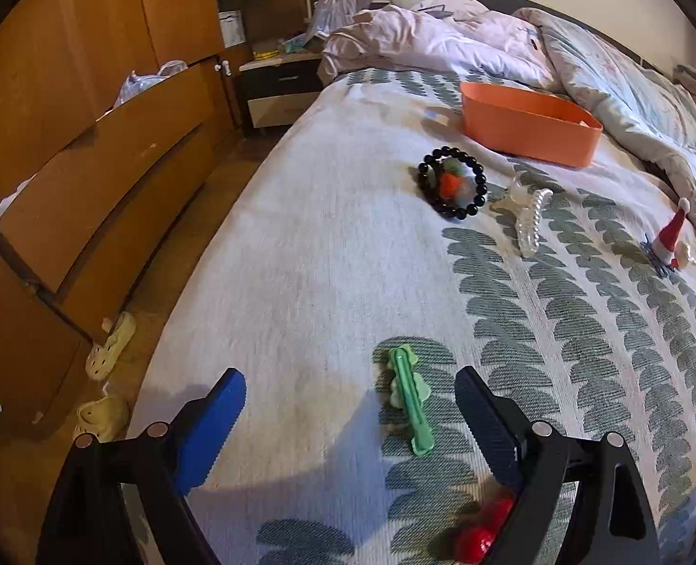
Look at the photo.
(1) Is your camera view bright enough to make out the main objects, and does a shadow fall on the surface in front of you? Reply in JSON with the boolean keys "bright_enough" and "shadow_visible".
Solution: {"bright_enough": true, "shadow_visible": true}
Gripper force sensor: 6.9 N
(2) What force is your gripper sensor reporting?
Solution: 6.9 N
(3) Is the orange bin at pixel (x=530, y=120) more remote from the camera than the bed at pixel (x=306, y=277)?
Solution: Yep.
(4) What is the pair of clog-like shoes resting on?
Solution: The floor
(5) Estimate how far the orange bin at pixel (x=530, y=120) lies from the spot at pixel (x=189, y=186) in the physical scene.
Solution: 0.995 metres.
(6) What's the camera depth reading for the spot at pixel (x=470, y=479)?
Solution: 0.107 metres.
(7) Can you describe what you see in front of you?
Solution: My gripper is over a bed with a patterned cover, on which lie several small accessories and an orange bin, with rumpled bedding at the far end and wooden furniture and shoes on the left.
